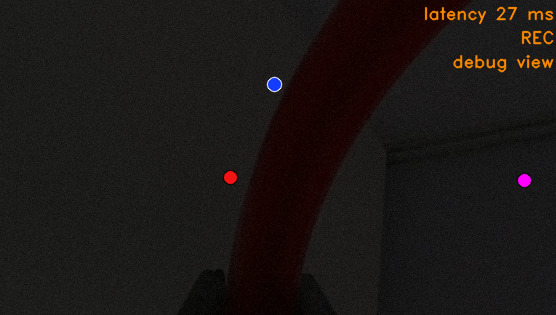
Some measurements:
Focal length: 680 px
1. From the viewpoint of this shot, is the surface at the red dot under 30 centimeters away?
No.
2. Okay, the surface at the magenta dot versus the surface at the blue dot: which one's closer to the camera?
surface at the blue dot
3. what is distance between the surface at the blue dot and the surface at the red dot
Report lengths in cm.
15.7
